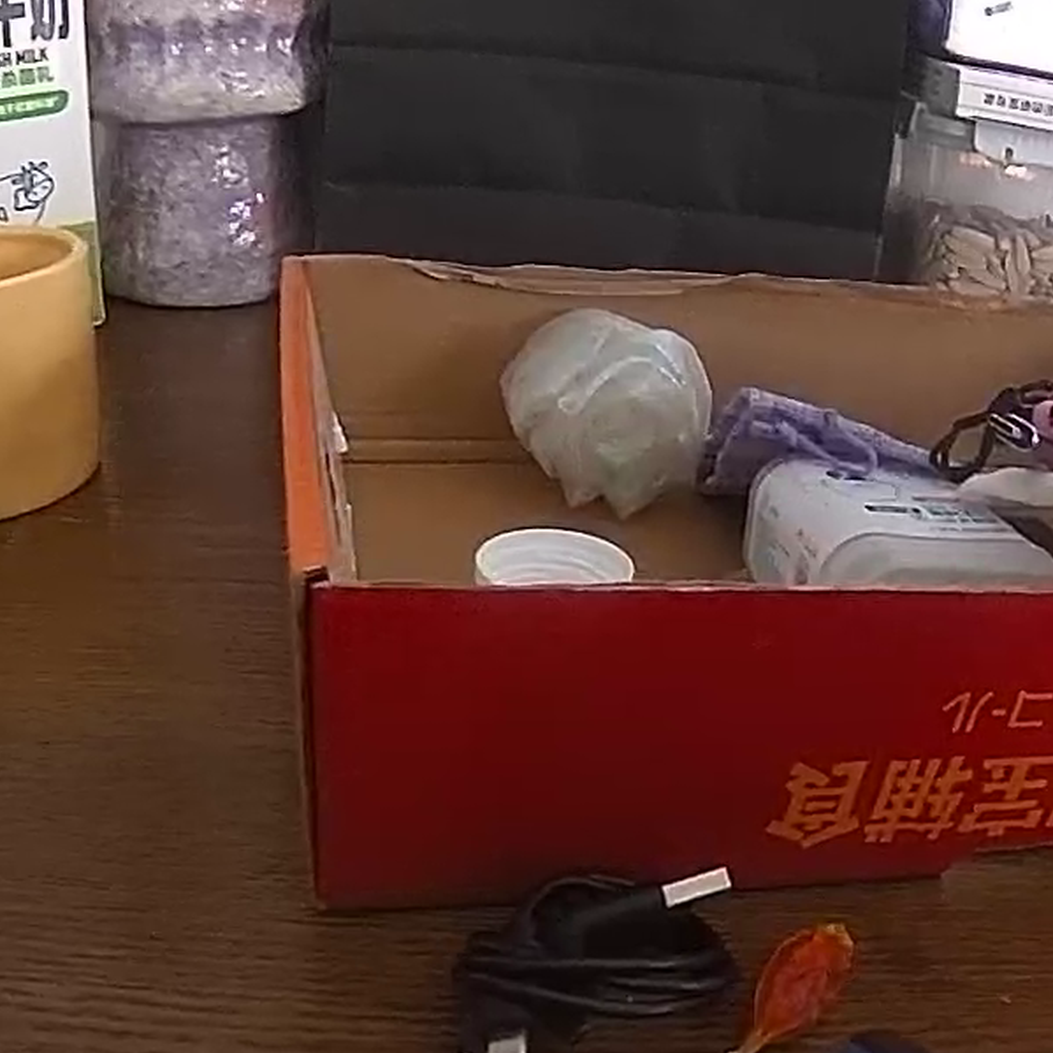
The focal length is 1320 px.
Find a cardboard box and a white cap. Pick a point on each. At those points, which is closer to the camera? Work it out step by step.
Cardboard box: pixel (689, 716), depth ≈ 22.5 cm
White cap: pixel (514, 551), depth ≈ 34.3 cm
Depths: 22.5 < 34.3
Closer to the camera: cardboard box
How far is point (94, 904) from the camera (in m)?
0.249
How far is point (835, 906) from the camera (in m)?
0.251
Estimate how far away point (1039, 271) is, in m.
0.528
